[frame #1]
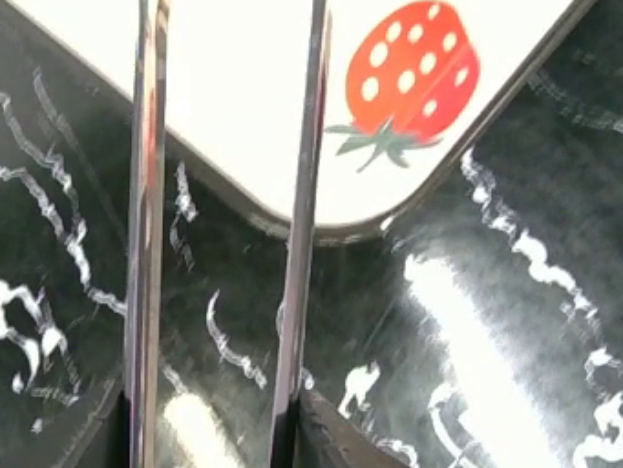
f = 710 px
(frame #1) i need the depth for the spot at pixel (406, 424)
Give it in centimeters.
Approximately 26.8 cm.
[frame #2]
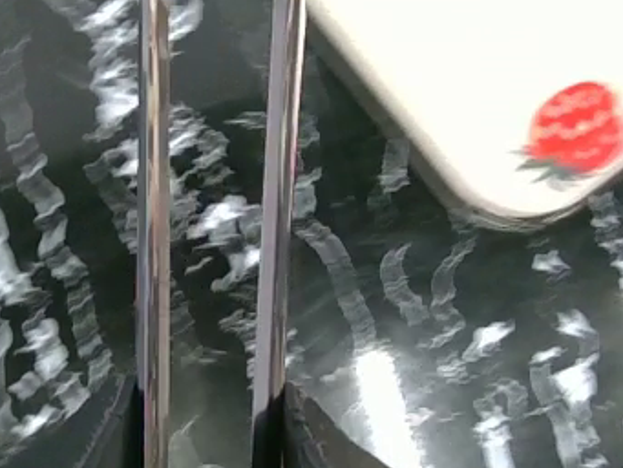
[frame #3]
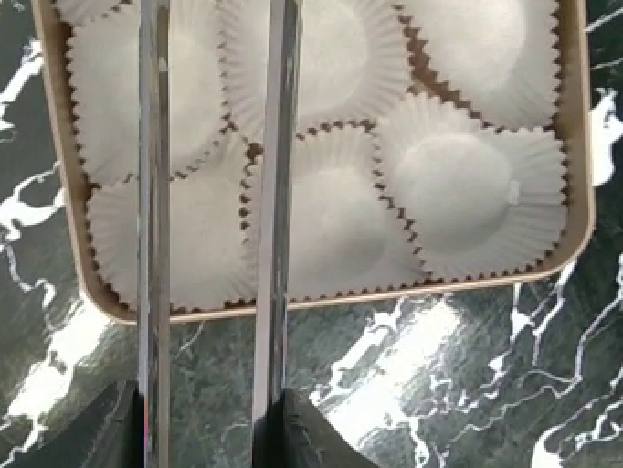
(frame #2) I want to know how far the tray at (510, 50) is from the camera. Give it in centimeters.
39.2 cm.
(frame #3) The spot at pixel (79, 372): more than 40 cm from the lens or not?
no
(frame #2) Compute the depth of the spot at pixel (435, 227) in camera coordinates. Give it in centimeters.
The camera is 38.4 cm from the spot at pixel (435, 227).
